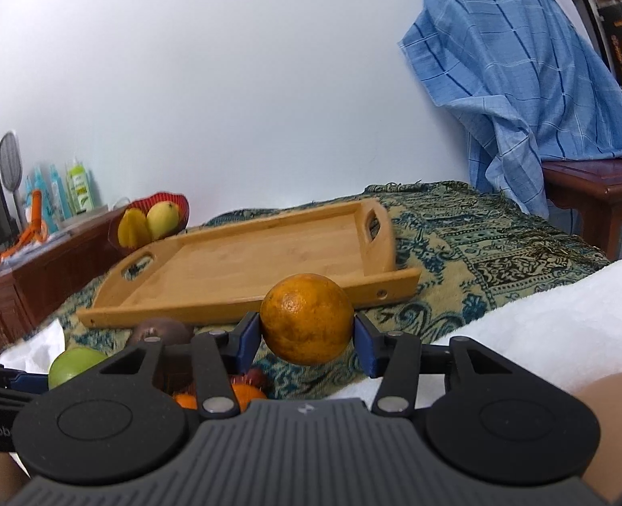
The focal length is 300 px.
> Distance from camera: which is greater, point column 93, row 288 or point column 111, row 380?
Point column 93, row 288.
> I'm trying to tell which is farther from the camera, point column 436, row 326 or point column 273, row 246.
Point column 273, row 246.
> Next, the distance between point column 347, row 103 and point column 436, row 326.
68.8 cm.
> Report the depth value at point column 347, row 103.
72.2 cm.
